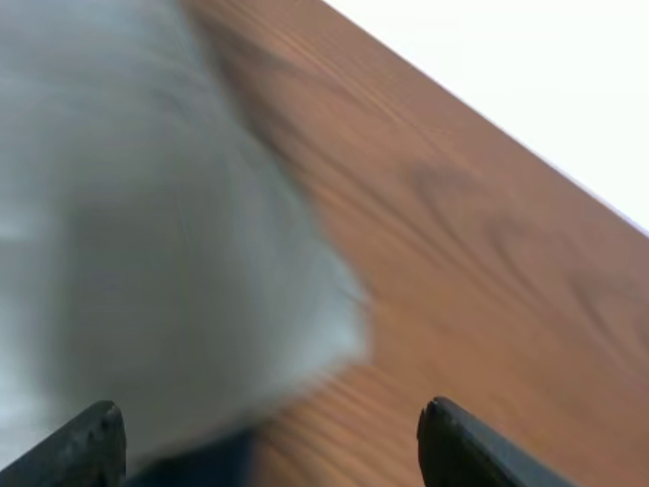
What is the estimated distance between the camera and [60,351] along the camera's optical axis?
273 mm

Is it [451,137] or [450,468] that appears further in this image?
[451,137]

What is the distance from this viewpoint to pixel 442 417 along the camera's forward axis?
8.9 cm

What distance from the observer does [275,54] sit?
0.383 metres

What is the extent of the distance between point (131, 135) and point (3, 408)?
18.5 centimetres

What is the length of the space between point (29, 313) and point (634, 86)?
17.91 inches

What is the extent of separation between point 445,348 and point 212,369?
0.193 meters

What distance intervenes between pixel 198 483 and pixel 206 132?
0.235 meters

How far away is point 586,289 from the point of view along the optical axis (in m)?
0.491

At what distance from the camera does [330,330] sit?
35.8 cm

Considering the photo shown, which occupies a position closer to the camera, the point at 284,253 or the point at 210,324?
the point at 210,324

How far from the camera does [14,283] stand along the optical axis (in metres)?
0.268

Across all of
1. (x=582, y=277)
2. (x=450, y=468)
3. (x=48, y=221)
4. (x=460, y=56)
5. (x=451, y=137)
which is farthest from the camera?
(x=582, y=277)

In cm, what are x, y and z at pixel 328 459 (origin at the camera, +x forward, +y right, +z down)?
(33.8, 0.2, 15.1)

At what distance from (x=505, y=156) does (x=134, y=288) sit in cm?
35.8

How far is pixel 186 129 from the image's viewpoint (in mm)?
336

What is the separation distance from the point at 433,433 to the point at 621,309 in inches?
19.64

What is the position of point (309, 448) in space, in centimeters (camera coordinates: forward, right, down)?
(33.3, -1.1, 14.2)

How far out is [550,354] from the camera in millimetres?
454

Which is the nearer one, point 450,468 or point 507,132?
point 450,468

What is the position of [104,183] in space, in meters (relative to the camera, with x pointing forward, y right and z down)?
(0.303, -0.143, -0.039)

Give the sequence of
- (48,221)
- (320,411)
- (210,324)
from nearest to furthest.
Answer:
(48,221)
(210,324)
(320,411)

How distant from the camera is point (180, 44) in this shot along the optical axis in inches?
13.68
